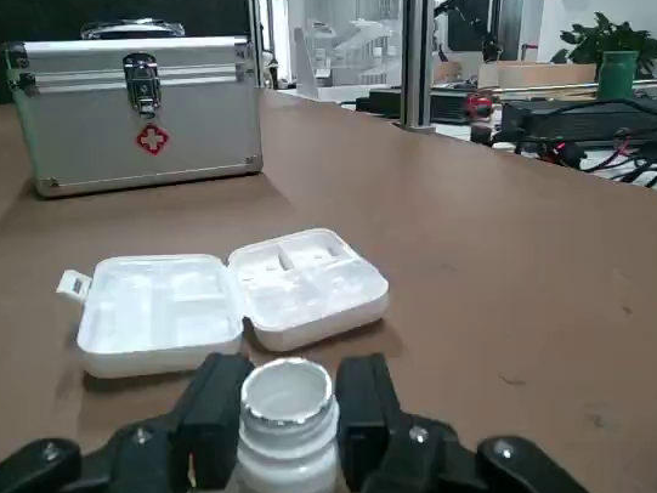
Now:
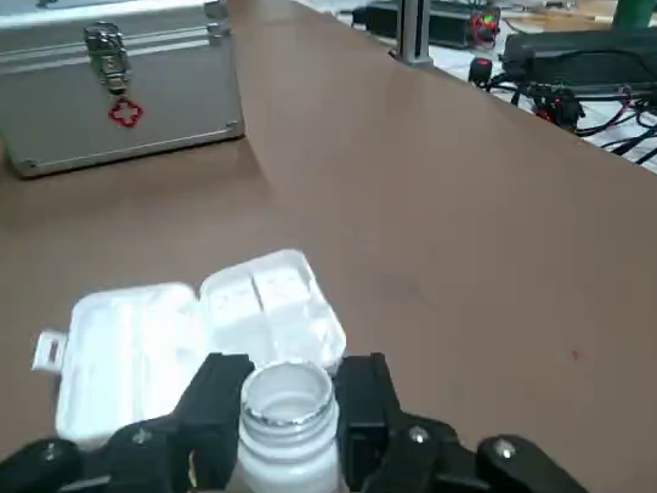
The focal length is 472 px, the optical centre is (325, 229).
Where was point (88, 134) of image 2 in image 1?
[113, 157]
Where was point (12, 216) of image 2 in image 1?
[30, 223]
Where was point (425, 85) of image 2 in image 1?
[430, 143]
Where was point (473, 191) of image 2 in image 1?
[491, 204]
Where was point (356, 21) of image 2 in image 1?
[359, 109]
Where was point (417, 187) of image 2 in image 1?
[435, 202]
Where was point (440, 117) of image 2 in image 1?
[448, 161]
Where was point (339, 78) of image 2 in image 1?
[348, 139]
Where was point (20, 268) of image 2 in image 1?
[35, 257]
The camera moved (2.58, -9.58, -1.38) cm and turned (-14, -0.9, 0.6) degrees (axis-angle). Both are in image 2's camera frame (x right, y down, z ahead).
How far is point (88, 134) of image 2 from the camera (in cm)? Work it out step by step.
In image 1: (113, 157)
Lens distortion: small
Without the rotation = (113, 157) rotated by (14, 0.9, -0.6) degrees = (106, 35)
Shift in y = 35 − 134 = -99 px
Pixels from centre = 35 − 229 = -194 px
Depth = (focal length × move down − pixels from centre × move ahead) ÷ shift = (472 × (-9.58) − (-194) × (-1.38)) ÷ (-99) = (-4521.76 − 267.72) ÷ (-99) = -4789.48 ÷ (-99) = 48.4 cm
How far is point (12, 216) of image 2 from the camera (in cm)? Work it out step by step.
In image 1: (30, 223)
Lens distortion: small
Without the rotation = (30, 223) rotated by (14, 0.9, -0.6) degrees = (30, 109)
Shift in y = 109 − 216 = -107 px
Pixels from centre = 109 − 229 = -120 px
Depth = (focal length × move down − pixels from centre × move ahead) ÷ shift = (472 × (-9.58) − (-120) × (-1.38)) ÷ (-107) = (-4521.76 − 165.6) ÷ (-107) = -4687.36 ÷ (-107) = 43.8 cm
